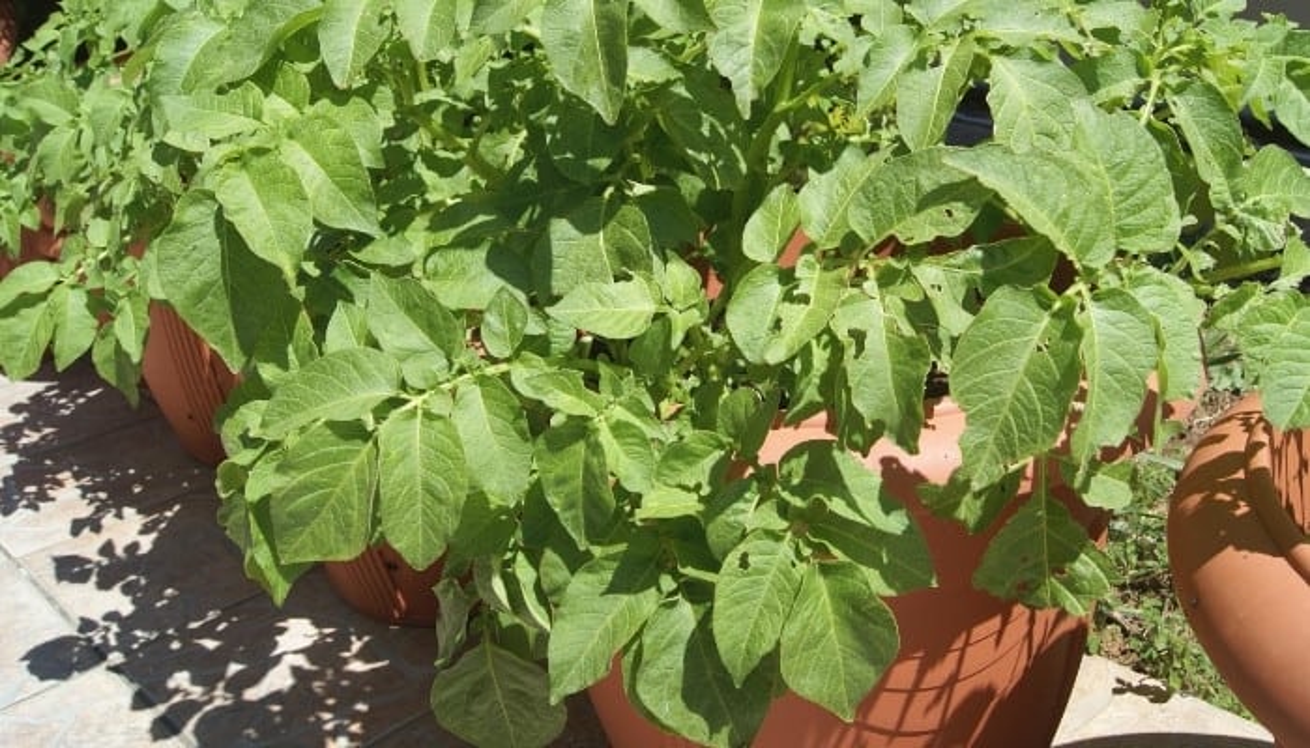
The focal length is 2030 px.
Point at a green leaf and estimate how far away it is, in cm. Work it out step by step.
Location: (1013, 380)
Opposite edges: (983, 487), (1033, 290)
Size in the image = sqrt((1033 - 983)**2 + (487 - 290)**2) = 203 px
Actual size ~ 10.5 cm
Depth = focal length * actual size / size in the image = 2030 * 10.5 / 203 = 105.0 cm
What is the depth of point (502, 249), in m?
1.197
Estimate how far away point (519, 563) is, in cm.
118.0
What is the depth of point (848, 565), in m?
1.101
